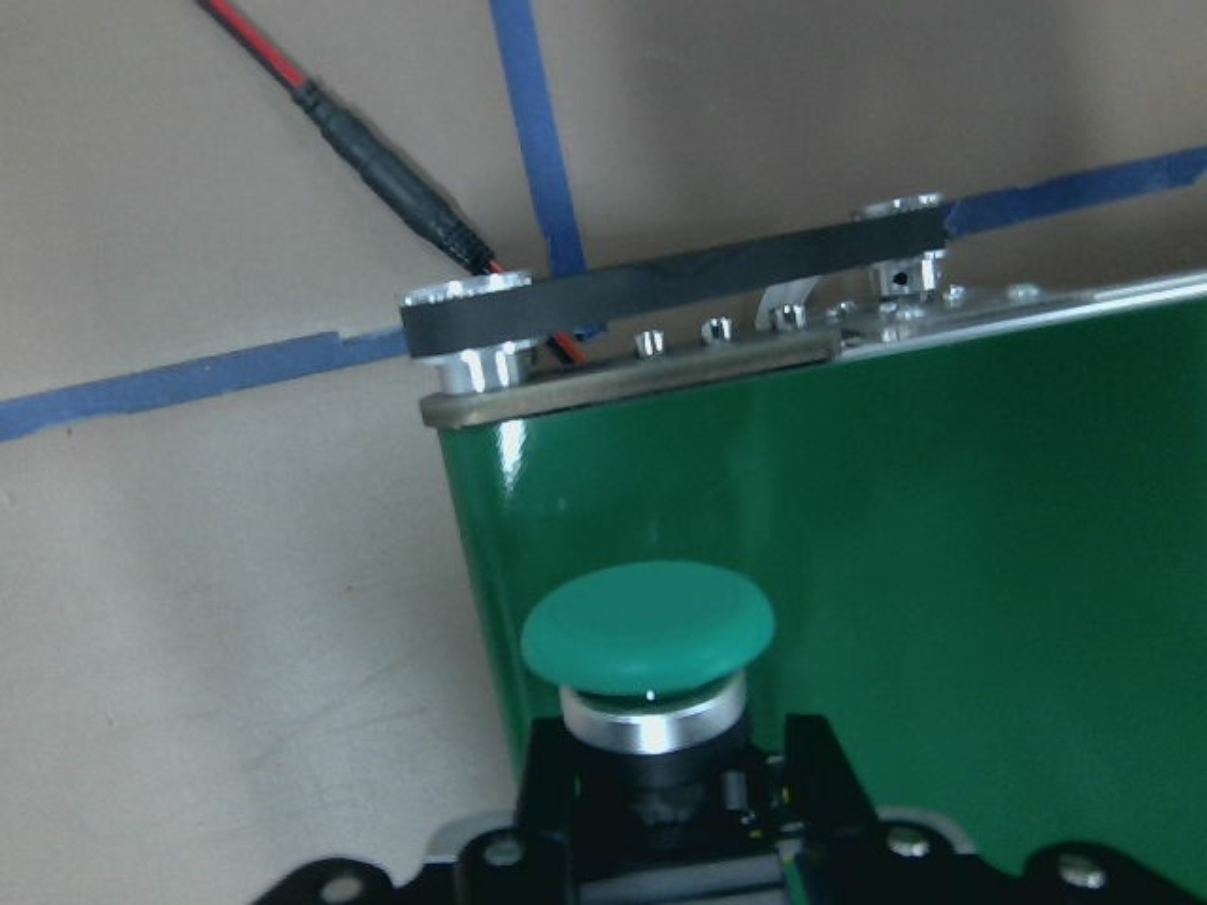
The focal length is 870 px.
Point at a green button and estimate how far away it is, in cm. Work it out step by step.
Location: (634, 630)
Edges: (525, 628), (772, 628)
Apparent size = 772 - 525 = 247 px
Actual size: about 4.2 cm
Distance from the camera = focal length * actual size / apparent size = 870 * 4.2 / 247 = 14.8 cm
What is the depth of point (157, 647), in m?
0.24
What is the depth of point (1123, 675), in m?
0.19
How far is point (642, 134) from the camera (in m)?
0.23
